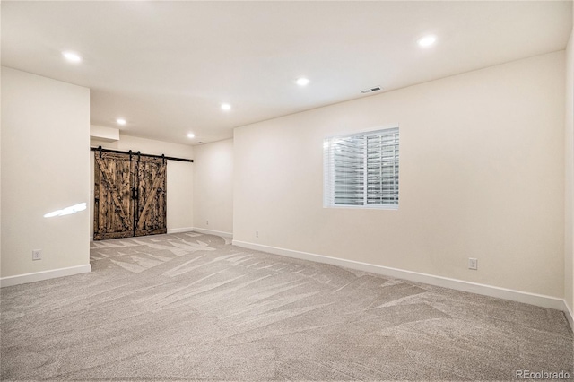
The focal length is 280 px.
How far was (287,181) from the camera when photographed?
5.21 meters

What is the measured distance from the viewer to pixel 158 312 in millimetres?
2670

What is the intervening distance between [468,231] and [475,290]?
67 cm

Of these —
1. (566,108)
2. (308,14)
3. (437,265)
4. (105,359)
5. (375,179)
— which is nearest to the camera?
(105,359)

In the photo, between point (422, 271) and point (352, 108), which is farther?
point (352, 108)

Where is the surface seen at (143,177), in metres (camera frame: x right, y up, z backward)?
(-3.86, 0.35, -7.40)

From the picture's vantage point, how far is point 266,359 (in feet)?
6.31

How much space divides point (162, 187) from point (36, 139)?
169 inches

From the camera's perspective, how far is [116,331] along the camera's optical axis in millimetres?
2301

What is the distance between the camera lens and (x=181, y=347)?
206 centimetres

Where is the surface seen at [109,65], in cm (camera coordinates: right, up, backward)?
(-208, 147, -324)

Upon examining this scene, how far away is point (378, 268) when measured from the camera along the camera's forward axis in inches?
157

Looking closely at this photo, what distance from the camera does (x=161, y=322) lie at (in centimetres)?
246

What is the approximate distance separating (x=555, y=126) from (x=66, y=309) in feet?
17.2

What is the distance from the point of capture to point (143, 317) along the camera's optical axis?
8.37 feet

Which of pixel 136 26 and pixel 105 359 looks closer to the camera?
pixel 105 359

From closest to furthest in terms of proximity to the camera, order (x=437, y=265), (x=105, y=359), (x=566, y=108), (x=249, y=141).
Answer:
(x=105, y=359) < (x=566, y=108) < (x=437, y=265) < (x=249, y=141)

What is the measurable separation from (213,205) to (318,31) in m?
6.10

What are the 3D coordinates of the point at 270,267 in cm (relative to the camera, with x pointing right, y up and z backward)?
(-26, -120, -431)

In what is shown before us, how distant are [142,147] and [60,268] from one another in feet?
14.4

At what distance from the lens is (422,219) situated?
3629 millimetres

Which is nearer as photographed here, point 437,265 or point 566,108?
point 566,108

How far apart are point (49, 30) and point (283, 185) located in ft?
12.2
